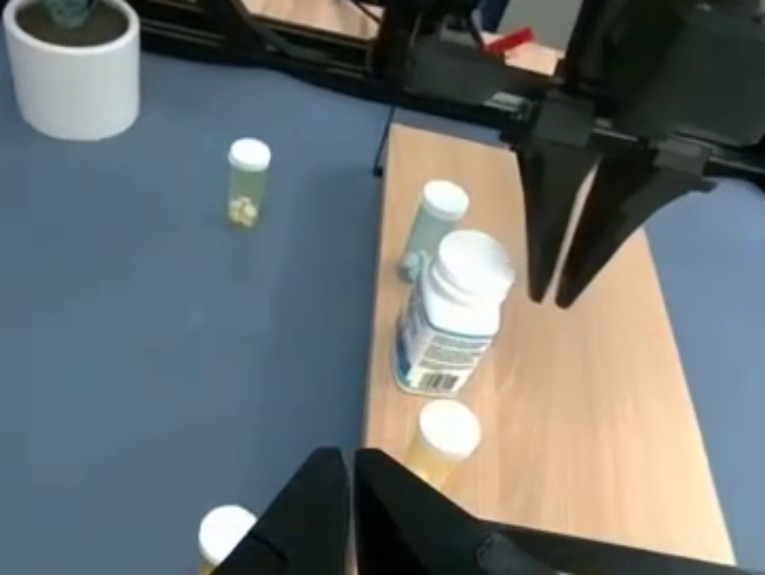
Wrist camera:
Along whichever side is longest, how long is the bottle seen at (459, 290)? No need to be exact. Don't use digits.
Nine centimetres.

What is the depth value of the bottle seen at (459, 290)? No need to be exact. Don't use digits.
Thirty-two centimetres.

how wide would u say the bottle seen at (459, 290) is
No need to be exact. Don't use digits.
Four centimetres.

